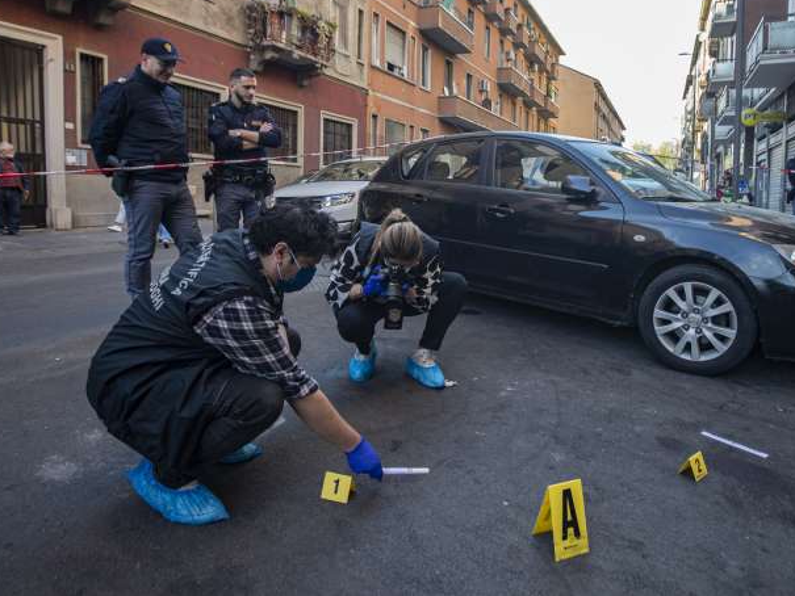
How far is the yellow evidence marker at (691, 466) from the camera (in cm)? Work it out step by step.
Opposite edges: (702, 451), (681, 474)
Actual span across the line of sight ≈ 12.3 cm
Span in the image = √((702 − 681)² + (474 − 451)²) = 31 px
Focal length ≈ 610 px
Distance = focal length × actual span ÷ span in the image = 610 × 12.3 ÷ 31 = 242.0 cm
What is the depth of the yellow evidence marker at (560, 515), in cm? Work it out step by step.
Opposite edges: (561, 481), (561, 561)
Actual span across the line of sight ≈ 24.9 cm
Span in the image = 561 − 481 = 80 px
Distance = focal length × actual span ÷ span in the image = 610 × 24.9 ÷ 80 = 189.9 cm
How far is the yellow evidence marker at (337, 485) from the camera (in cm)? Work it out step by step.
Opposite edges: (321, 484), (354, 490)
Actual span across the line of sight ≈ 11.6 cm
Span in the image = √((354 − 321)² + (490 − 484)²) = 34 px
Distance = focal length × actual span ÷ span in the image = 610 × 11.6 ÷ 34 = 208.1 cm
